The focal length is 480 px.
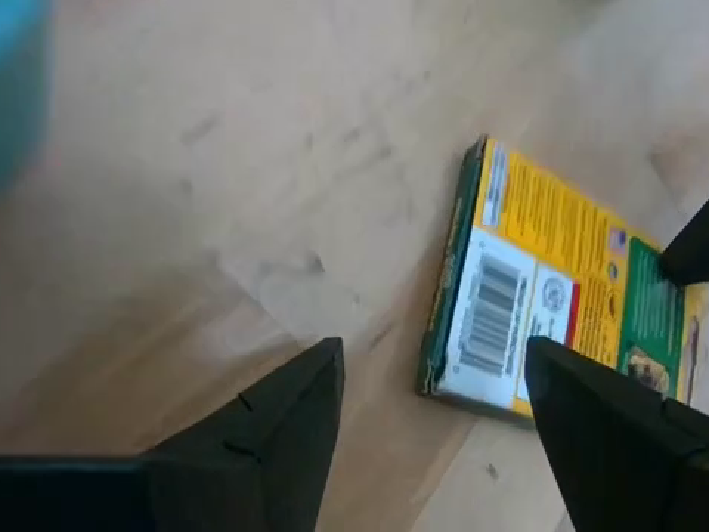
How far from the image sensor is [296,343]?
4.33 inches

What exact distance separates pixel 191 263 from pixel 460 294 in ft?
0.204

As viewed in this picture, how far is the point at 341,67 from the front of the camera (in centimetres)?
12.1

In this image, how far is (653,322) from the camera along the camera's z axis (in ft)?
0.479

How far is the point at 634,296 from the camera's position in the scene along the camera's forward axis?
0.143m

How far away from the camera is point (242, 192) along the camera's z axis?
0.355ft

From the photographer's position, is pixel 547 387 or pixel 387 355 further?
pixel 387 355

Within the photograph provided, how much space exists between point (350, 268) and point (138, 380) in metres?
0.051

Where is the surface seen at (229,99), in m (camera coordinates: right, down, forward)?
(-0.027, -0.037, 0.109)

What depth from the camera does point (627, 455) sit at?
0.066m

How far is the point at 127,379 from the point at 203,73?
0.066 metres

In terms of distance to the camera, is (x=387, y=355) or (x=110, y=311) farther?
(x=387, y=355)

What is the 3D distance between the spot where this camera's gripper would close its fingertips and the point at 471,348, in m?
0.013

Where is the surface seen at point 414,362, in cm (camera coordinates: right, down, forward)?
(1.6, 2.5, 12.1)

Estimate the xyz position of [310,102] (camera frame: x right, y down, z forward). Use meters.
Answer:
(-0.010, -0.039, 0.117)

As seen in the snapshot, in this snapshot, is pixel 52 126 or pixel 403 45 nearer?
pixel 52 126

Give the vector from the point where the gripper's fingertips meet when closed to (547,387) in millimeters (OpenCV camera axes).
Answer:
(19, 4, -16)

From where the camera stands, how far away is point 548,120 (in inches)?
5.92

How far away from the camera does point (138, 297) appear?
0.322ft

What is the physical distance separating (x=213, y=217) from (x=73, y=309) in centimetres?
3.1

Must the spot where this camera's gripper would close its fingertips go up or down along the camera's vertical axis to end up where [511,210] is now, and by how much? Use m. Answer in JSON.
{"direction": "up", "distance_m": 0.035}

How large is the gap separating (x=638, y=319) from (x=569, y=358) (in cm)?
7.2

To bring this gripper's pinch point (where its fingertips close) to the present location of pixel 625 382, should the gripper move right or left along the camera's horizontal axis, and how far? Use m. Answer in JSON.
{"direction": "right", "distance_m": 0.026}

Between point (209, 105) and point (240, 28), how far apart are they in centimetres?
2.0

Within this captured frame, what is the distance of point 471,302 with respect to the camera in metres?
0.118
